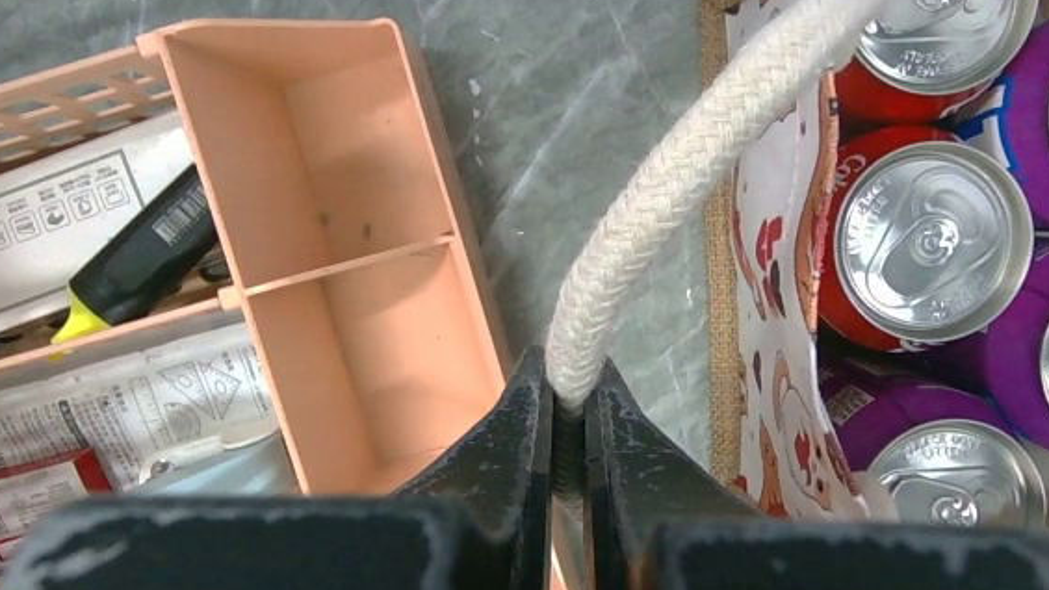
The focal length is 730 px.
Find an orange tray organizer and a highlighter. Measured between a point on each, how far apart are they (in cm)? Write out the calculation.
Orange tray organizer: at (312, 123), depth ≈ 30.2 cm
Highlighter: at (156, 251), depth ≈ 25.5 cm
Gap across the image ≈ 6.7 cm
Depth gap = 30.2 - 25.5 = 4.7 cm
Total distance = √(gap across the image² + depth gap²) = √(6.7² + 4.7²) = 8.2 cm
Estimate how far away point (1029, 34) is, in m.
0.204
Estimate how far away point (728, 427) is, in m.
0.308
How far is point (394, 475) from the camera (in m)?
0.275
